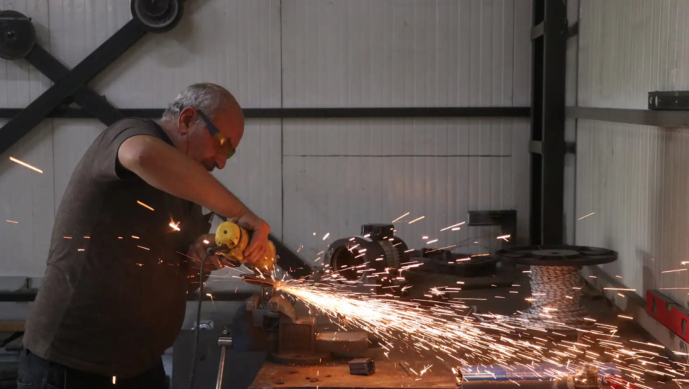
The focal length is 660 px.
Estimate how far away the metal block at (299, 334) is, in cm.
248.0
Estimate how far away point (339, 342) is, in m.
2.443
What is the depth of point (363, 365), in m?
2.293
